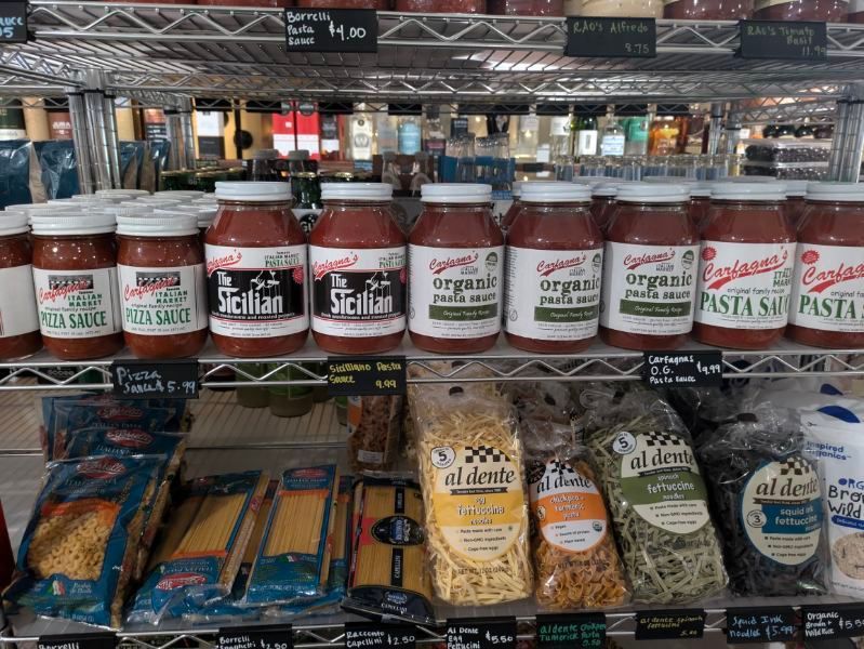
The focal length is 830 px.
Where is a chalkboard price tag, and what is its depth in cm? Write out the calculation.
Position in the image: (611, 38)
Edges: (567, 36), (656, 39)
Size in pixels = √((656 - 567)² + (39 - 36)²) = 89 px
True size ≈ 8.0 cm
Distance from the camera = focal length · true size / size in pixels = 830 · 8.0 / 89 = 74.6 cm
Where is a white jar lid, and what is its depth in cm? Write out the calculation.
Position in the image: (71, 223)
Edges: (30, 222), (115, 223)
Size in pixels = √((115 - 30)² + (223 - 222)²) = 85 px
True size ≈ 7.3 cm
Distance from the camera = focal length · true size / size in pixels = 830 · 7.3 / 85 = 71.3 cm
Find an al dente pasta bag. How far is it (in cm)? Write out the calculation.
Position in the image: (474, 498)
Edges: (456, 387), (489, 601)
Size in pixels = √((489 - 456)² + (601 - 387)²) = 217 px
True size ≈ 21.8 cm
Distance from the camera = focal length · true size / size in pixels = 830 · 21.8 / 217 = 83.4 cm
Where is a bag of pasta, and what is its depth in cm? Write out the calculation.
Position in the image: (655, 499)
Edges: (621, 397), (690, 600)
Size in pixels = √((690 - 621)² + (600 - 397)²) = 214 px
True size ≈ 22.1 cm
Distance from the camera = focal length · true size / size in pixels = 830 · 22.1 / 214 = 85.7 cm
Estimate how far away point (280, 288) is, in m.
0.73
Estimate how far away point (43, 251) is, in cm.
71.8
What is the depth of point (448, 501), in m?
0.83
